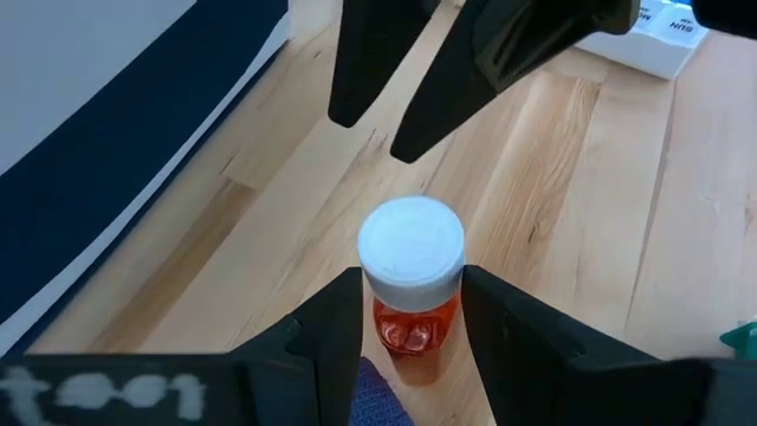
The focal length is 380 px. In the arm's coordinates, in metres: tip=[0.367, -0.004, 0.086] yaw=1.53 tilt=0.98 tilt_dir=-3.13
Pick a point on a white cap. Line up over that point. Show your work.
White cap: pixel (412, 241)
Where the gripper would land: (416, 283)
Gap right in the image ≈ -0.001 m
Gap up in the image ≈ 0.007 m
Image right, in the arm's axes = (cos(yaw), sin(yaw)) = (cos(1.53), sin(1.53)) = (0.041, 0.999)
Image up, in the arm's axes = (-sin(yaw), cos(yaw)) = (-0.999, 0.041)
Move = gap right · image right + gap up · image up = -0.001 · (0.041, 0.999) + 0.007 · (-0.999, 0.041) = (-0.007, -0.001) m
Target = tip + move = (0.367, -0.004) + (-0.007, -0.001) = (0.360, -0.005) m
Length of the move = √((-0.007)² + (-0.001)²) = 0.007 m
Lined up before the move (within 0.02 m)? 0.007 < 0.02, so yes
